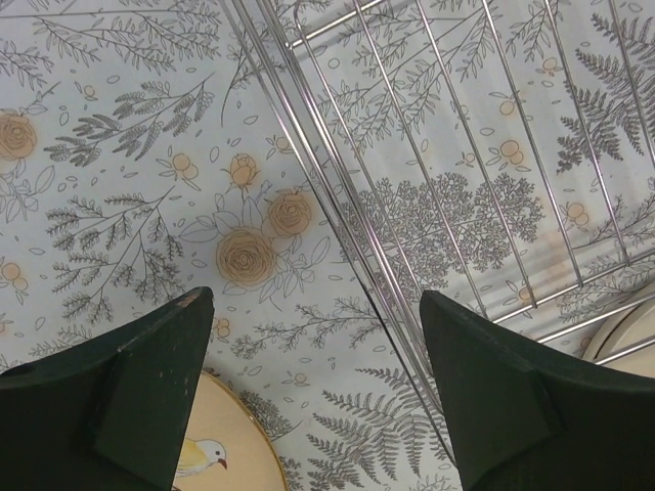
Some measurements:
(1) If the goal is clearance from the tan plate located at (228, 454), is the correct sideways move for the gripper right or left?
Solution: right
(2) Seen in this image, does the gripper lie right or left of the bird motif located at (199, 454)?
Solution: right
